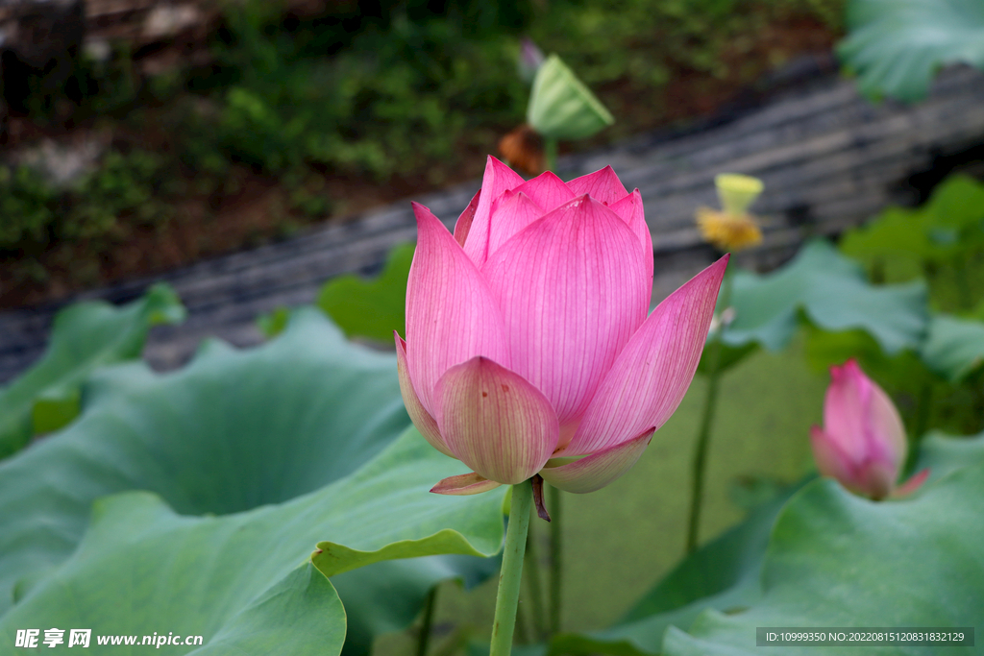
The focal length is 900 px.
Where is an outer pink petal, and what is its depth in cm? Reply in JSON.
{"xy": [569, 300], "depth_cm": 35.3}
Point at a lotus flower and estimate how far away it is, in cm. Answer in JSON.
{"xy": [545, 331], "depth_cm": 35.5}
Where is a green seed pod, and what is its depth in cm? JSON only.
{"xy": [564, 105], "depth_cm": 68.8}
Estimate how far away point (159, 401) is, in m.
0.690
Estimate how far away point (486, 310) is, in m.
0.352
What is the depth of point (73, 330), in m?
0.969
